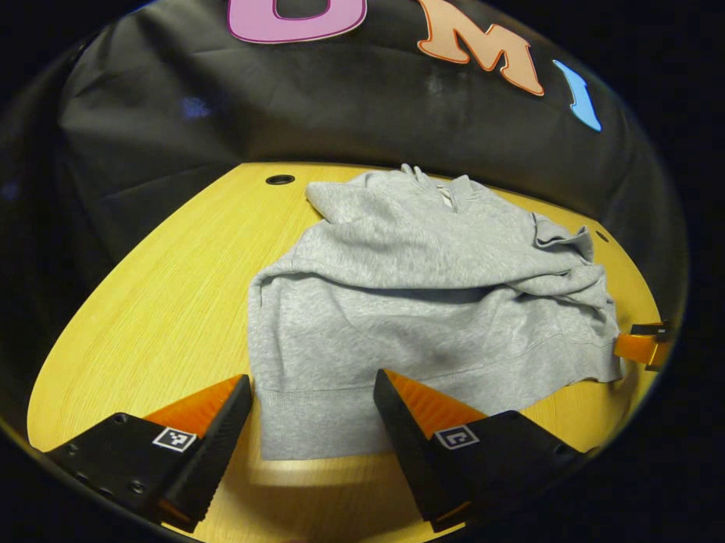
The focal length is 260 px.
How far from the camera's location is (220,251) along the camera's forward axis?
0.230m

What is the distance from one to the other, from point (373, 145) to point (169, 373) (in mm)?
531

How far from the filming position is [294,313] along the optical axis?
17.4 centimetres

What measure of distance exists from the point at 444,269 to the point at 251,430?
0.600 feet

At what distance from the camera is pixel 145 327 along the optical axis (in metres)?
0.142

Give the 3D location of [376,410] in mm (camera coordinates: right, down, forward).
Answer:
(12, 92, 126)

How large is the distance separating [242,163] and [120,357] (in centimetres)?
51.7

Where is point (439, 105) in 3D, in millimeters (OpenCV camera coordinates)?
(180, -378, 388)

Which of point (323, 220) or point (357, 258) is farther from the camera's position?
point (323, 220)

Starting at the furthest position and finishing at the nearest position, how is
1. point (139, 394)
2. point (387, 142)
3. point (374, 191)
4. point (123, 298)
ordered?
point (387, 142) > point (374, 191) > point (123, 298) > point (139, 394)

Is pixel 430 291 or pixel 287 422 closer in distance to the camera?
pixel 287 422

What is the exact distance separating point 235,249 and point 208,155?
368mm

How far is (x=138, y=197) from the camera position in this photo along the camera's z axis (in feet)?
1.187

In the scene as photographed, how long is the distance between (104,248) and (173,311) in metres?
0.506

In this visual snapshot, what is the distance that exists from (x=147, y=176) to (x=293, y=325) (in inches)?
20.54

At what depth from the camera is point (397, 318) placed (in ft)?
0.572

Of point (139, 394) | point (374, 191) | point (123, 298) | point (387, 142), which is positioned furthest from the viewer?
point (387, 142)

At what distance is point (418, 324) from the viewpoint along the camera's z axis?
16.8 cm

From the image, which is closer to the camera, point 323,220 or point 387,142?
point 323,220

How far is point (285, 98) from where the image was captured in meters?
0.356

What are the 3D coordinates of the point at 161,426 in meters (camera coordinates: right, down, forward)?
(-0.071, 0.069, 0.053)

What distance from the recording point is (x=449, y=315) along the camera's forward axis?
192mm

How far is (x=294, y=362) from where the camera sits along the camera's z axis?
0.143 m
